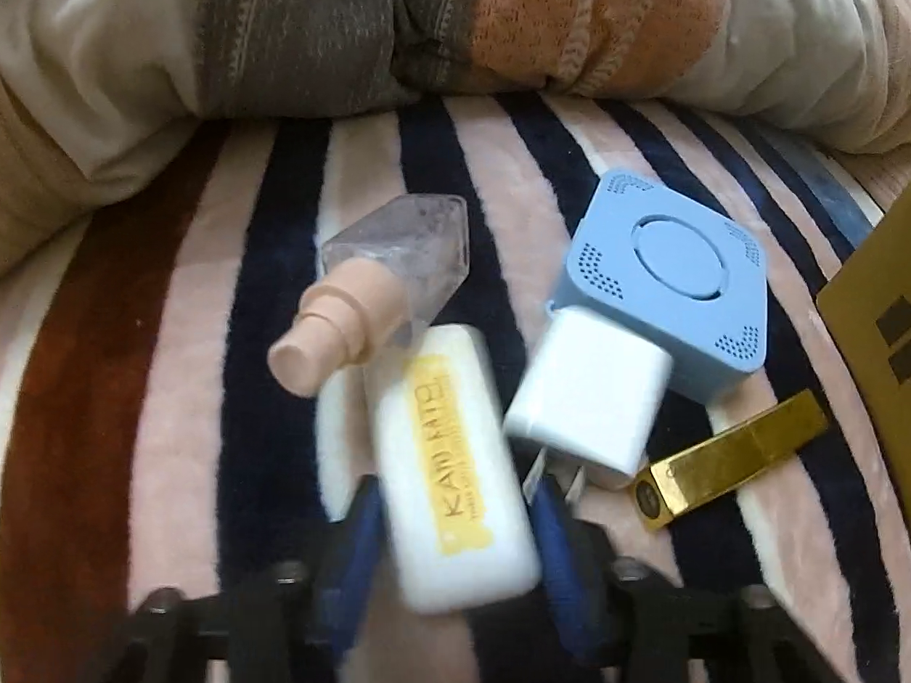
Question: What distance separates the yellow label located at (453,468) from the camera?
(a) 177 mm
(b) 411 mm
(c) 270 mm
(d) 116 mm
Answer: d

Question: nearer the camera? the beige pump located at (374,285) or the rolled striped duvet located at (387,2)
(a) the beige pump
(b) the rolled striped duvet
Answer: a

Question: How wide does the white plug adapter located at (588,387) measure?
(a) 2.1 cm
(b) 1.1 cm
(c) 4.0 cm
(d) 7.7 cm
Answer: c

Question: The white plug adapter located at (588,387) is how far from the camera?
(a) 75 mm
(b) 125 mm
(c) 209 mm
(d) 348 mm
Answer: b

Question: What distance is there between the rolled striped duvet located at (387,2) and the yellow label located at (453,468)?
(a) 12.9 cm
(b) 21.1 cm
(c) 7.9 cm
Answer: b

